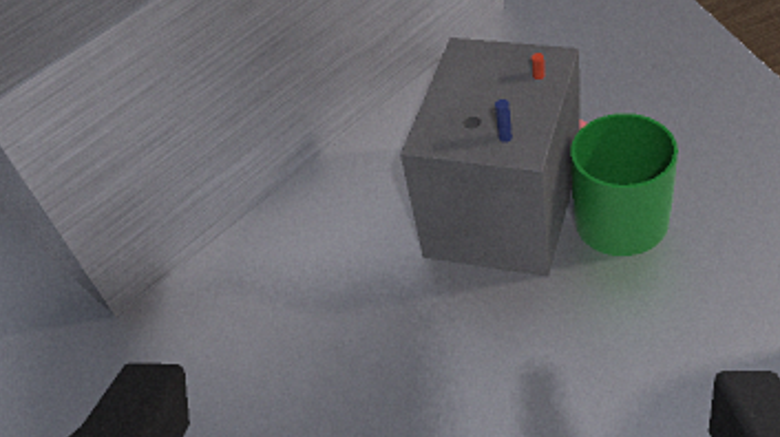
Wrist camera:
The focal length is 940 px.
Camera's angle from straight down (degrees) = 42
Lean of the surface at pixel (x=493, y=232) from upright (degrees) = 0
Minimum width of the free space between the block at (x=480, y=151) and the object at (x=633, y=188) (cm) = 0.4
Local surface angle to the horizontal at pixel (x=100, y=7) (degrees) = 0
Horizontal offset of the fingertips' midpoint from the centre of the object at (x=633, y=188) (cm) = 24.9
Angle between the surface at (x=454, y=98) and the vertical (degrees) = 90
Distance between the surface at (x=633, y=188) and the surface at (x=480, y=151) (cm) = 7.2
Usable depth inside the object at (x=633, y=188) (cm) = 4.9
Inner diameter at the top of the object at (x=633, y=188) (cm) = 4.6
